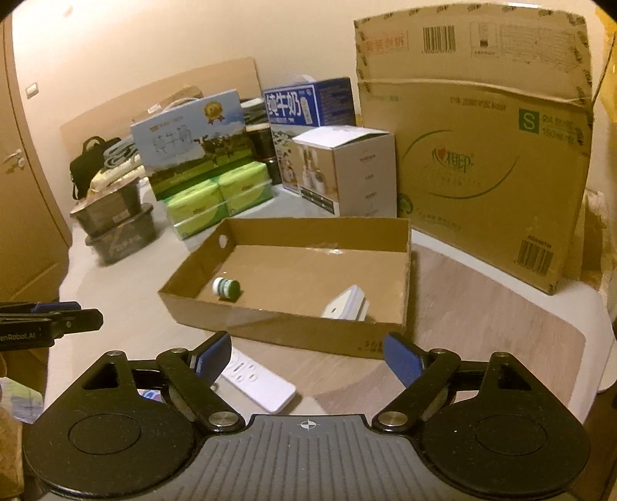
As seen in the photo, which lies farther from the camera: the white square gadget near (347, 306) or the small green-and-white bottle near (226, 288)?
Ranking the white square gadget near (347, 306) and the small green-and-white bottle near (226, 288) by depth, the farther comes out as the small green-and-white bottle.
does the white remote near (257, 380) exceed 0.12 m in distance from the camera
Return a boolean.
True
